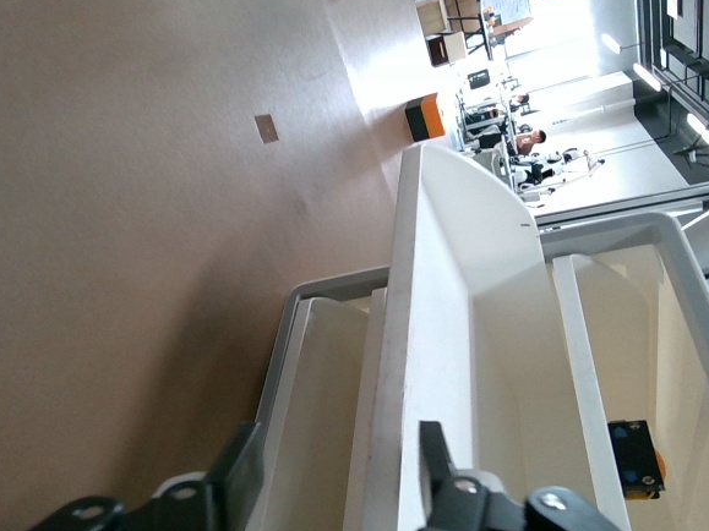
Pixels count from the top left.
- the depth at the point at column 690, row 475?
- about 13.7 in
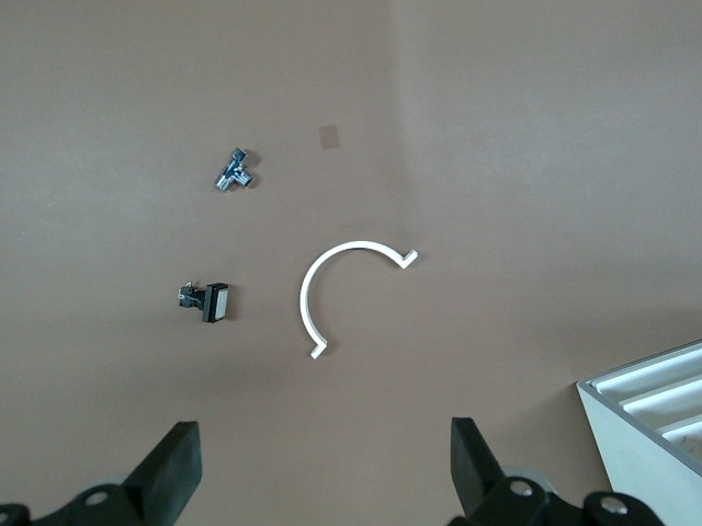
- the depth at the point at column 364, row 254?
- about 22.7 in
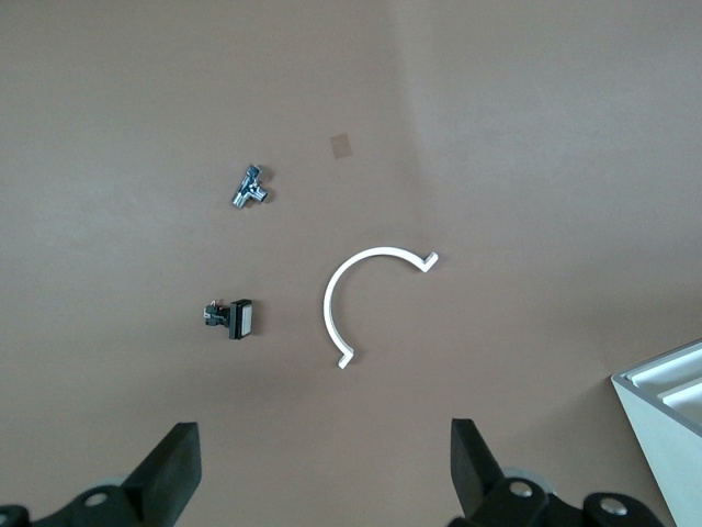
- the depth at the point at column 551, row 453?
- about 23.4 in
